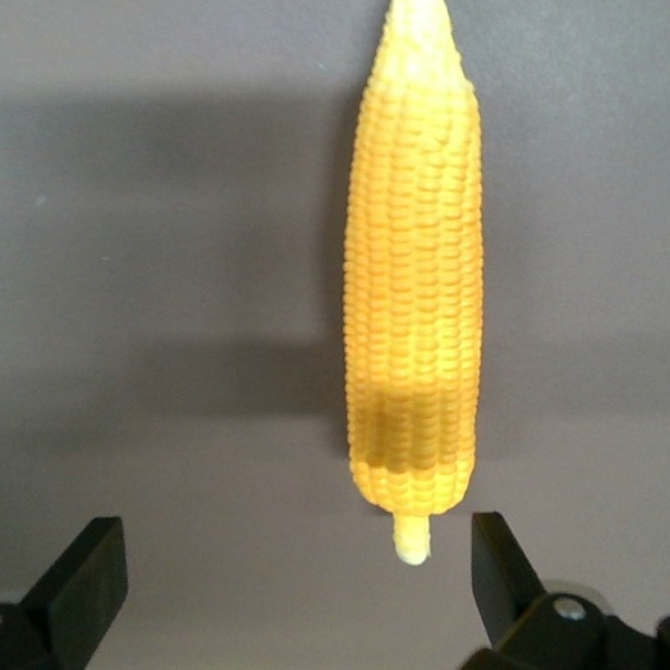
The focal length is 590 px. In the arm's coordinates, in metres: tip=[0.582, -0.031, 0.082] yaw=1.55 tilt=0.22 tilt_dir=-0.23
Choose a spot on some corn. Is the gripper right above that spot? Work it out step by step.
Corn: at (414, 244)
Going straight down, the gripper lands at: (320, 377)
Offset right in the picture ≈ 0.034 m
Offset up in the picture ≈ 0.067 m
Picture right, in the arm's axes = (cos(yaw), sin(yaw)) = (cos(1.55), sin(1.55)) = (0.021, 1.000)
Picture up, in the arm's axes = (-sin(yaw), cos(yaw)) = (-1.000, 0.021)
Move = offset right × picture right + offset up × picture up = 0.034 × (0.021, 1.000) + 0.067 × (-1.000, 0.021) = (-0.066, 0.035) m
New position = tip + move = (0.582, -0.031) + (-0.066, 0.035) = (0.516, 0.004) m
Distance to move = √((-0.066)² + 0.035²) = 0.075 m
Lined up (within 0.02 m)? 0.075 ≥ 0.02, so no
